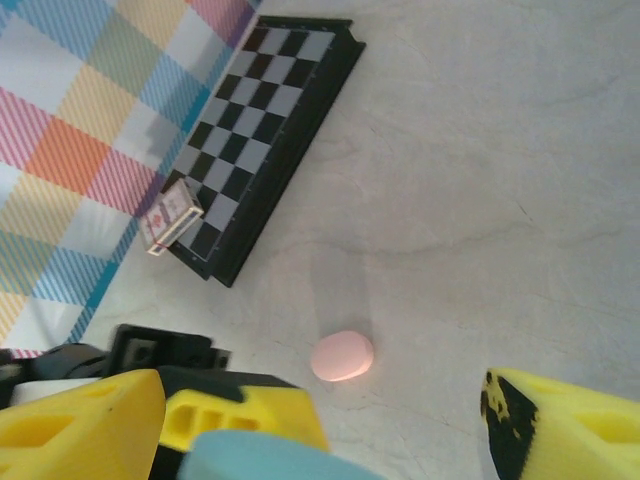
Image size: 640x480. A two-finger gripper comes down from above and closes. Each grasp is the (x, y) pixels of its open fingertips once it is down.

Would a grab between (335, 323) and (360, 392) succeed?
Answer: Yes

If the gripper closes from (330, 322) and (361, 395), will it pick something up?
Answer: Yes

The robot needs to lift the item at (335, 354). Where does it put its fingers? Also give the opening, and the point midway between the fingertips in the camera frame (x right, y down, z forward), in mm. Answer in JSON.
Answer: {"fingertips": [[338, 325], [353, 390]], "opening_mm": 63, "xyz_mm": [29, 111, 378]}

